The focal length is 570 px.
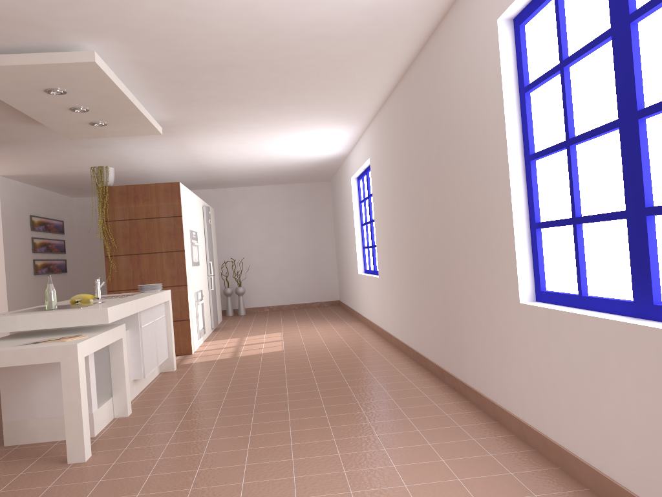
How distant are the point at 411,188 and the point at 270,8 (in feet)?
6.81

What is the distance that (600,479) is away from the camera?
87.6 inches

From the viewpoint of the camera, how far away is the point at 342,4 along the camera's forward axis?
11.1 feet

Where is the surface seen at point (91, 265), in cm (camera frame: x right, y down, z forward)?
(-463, 32, 1108)

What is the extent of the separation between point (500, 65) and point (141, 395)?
367 centimetres

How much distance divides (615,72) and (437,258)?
232 cm

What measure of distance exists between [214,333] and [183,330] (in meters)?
1.84

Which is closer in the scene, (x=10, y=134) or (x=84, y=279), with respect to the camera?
(x=10, y=134)

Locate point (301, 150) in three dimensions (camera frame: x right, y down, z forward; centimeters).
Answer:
(-41, -136, 796)

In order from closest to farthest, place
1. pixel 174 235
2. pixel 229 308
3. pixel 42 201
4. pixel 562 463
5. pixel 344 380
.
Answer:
pixel 562 463 < pixel 344 380 < pixel 174 235 < pixel 42 201 < pixel 229 308

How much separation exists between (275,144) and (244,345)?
2.58m

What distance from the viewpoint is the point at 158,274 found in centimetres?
660

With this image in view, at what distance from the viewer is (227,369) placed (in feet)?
18.0

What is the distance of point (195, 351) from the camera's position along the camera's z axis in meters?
6.86

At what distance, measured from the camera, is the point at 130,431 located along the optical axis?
11.9ft

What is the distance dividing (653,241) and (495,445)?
1.39m

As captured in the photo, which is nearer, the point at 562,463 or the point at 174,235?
the point at 562,463

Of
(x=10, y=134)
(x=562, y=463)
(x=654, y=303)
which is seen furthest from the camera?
(x=10, y=134)

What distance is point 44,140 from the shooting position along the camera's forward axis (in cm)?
620

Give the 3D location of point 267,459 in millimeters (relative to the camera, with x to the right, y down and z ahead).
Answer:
(-323, 1083, 2942)

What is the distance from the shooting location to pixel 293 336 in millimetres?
7502

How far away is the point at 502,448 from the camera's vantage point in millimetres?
2853
